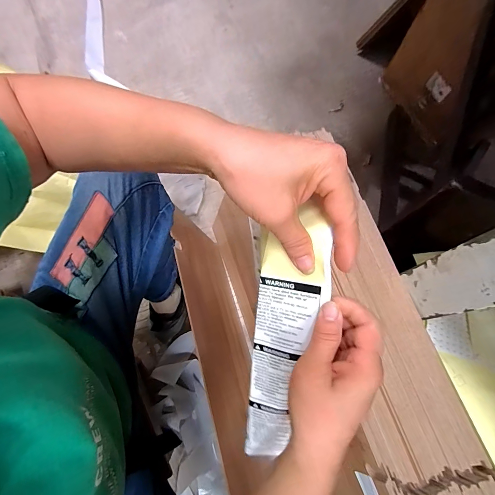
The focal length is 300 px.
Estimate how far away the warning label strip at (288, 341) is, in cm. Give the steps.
Edge pixels: (303, 205), (278, 455)
Actual size ≈ 22.9 cm
Size in the image = sqrt((303 - 278)^2 + (455 - 205)^2) = 251 px
Distance = focal length * actual size / size in the image = 300 * 22.9 / 251 = 27.4 cm
